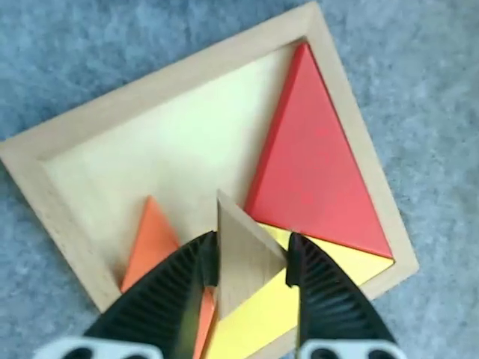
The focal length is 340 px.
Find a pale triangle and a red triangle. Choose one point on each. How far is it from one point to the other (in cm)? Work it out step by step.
Pale triangle: at (243, 262), depth ≈ 11.2 cm
Red triangle: at (314, 172), depth ≈ 13.1 cm
Gap in the image plane ≈ 4.1 cm
Depth gap = 13.1 - 11.2 = 1.9 cm
Total distance = √(gap in the image plane² + depth gap²) = √(4.1² + 1.9²) = 4.5 cm
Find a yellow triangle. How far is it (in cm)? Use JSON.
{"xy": [254, 318], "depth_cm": 13.2}
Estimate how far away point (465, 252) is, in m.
0.17
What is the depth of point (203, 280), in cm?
10.7
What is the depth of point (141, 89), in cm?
11.4
